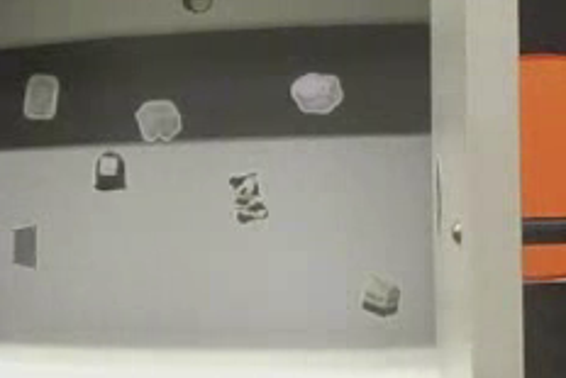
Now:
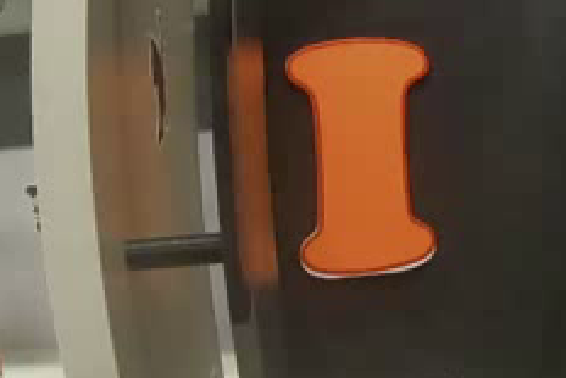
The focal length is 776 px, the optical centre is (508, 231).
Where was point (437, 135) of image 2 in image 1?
out of view
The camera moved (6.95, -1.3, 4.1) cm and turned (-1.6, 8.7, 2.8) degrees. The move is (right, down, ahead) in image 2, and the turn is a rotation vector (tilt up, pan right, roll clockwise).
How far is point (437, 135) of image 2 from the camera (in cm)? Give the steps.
Match in image 1: out of view, so can't triangulate
Depth ~ 84.5 cm
